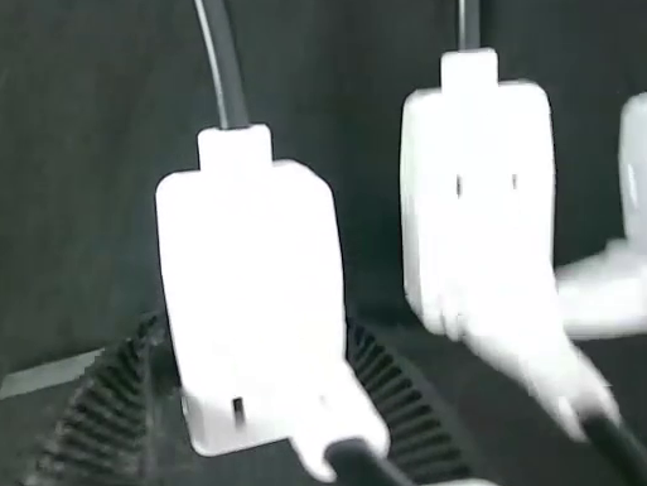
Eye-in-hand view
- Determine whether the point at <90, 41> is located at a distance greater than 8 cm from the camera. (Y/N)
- Y
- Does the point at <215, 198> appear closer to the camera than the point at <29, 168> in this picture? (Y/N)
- Y
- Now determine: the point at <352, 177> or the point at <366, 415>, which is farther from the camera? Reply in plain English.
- The point at <352, 177> is farther.
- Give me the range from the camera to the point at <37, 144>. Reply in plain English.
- I'd say 13.1 cm.
